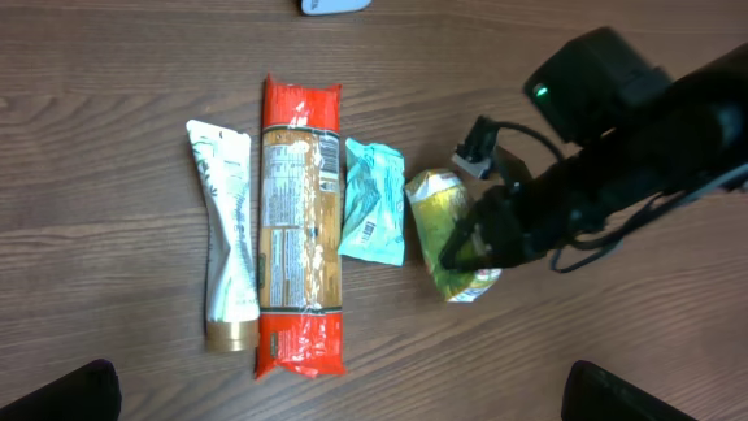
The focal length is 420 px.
the green packet at pixel x=374, y=203 left/right of gripper:
Right.
end effector tip to the orange-wrapped packet at pixel x=299, y=260 distance:
0.31 metres.
gripper advance needed to reach the green packet at pixel x=374, y=203:
0.34 metres.
